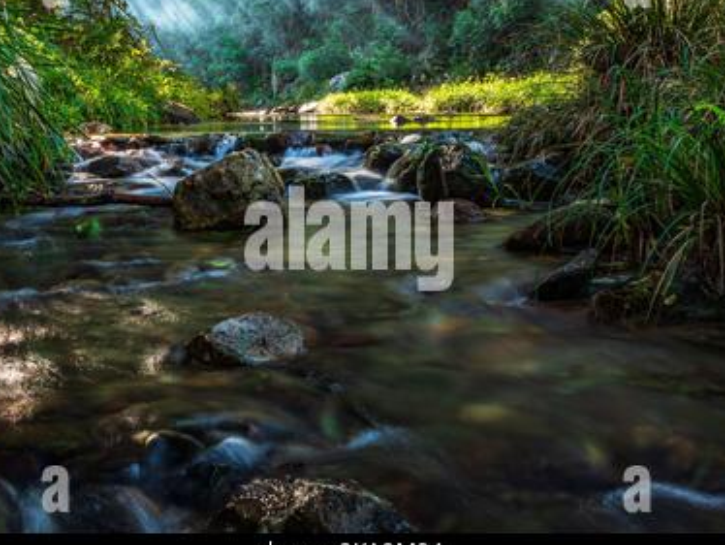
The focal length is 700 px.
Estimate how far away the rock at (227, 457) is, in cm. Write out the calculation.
Endpoints: (190, 462), (266, 456)
Real size ≈ 17.9 cm
Size in the image = sqrt((266 - 190)^2 + (462 - 456)^2) = 76 px
Distance from the camera = focal length * real size / size in the image = 700 * 17.9 / 76 = 164.9 cm
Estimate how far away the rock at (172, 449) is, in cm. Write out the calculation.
Endpoints: (144, 448), (203, 448)
Real size ≈ 13.8 cm
Size in the image = 203 - 144 = 59 px
Distance from the camera = focal length * real size / size in the image = 700 * 13.8 / 59 = 163.7 cm
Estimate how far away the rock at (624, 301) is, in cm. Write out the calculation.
Endpoints: (591, 311), (656, 290)
Real size ≈ 25.4 cm
Size in the image = sqrt((656 - 591)^2 + (311 - 290)^2) = 68 px
Distance from the camera = focal length * real size / size in the image = 700 * 25.4 / 68 = 261.5 cm
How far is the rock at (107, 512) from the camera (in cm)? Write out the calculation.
Endpoints: (53, 515), (160, 516)
Real size ≈ 22.2 cm
Size in the image = sqrt((160 - 53)^2 + (516 - 515)^2) = 107 px
Distance from the camera = focal length * real size / size in the image = 700 * 22.2 / 107 = 145.2 cm
